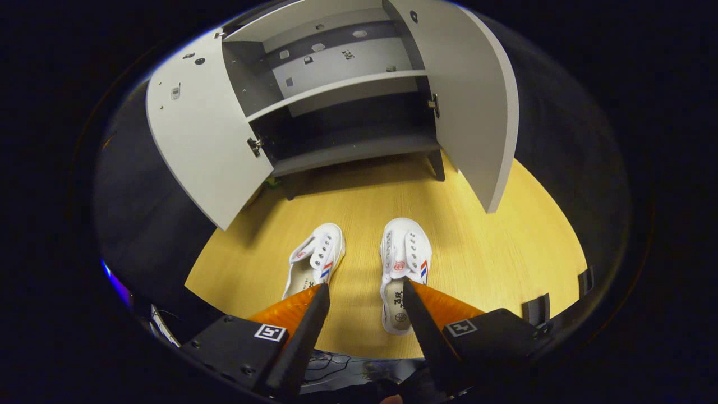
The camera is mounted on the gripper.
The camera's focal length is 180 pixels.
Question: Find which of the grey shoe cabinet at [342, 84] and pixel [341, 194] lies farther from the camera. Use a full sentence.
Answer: Between pixel [341, 194] and the grey shoe cabinet at [342, 84], the one that lies farther from the camera is pixel [341, 194].

